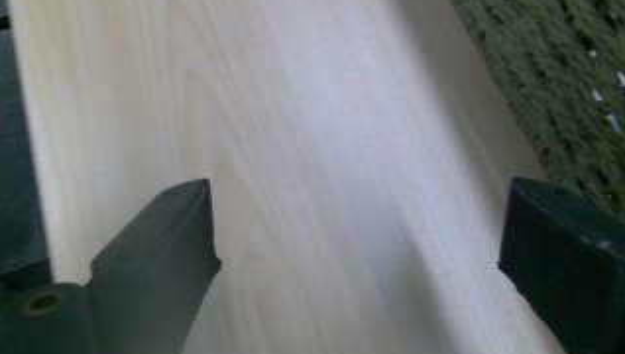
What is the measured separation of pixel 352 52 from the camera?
17.7 centimetres

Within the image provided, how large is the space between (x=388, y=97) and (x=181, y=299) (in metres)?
0.12

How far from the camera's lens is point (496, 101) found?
167 millimetres

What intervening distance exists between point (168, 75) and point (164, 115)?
0.059 ft

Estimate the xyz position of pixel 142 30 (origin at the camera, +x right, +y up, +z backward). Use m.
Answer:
(-0.074, 0.064, -0.187)

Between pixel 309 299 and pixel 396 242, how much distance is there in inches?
1.47

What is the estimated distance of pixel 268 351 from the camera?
0.486 feet

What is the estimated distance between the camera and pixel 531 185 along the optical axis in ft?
0.30

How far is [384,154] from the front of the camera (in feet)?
0.54

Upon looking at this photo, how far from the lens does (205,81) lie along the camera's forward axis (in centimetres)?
17.8

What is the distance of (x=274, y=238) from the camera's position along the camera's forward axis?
0.16 metres

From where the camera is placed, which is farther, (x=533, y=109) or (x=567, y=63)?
(x=533, y=109)

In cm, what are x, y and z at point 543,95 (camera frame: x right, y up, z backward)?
(7.8, 2.8, -14.2)

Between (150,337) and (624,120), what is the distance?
0.13 meters

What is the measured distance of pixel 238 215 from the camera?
162 mm

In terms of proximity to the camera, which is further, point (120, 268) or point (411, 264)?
point (411, 264)

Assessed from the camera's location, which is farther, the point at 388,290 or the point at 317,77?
the point at 317,77

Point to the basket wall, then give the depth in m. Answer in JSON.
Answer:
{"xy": [592, 59], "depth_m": 0.117}
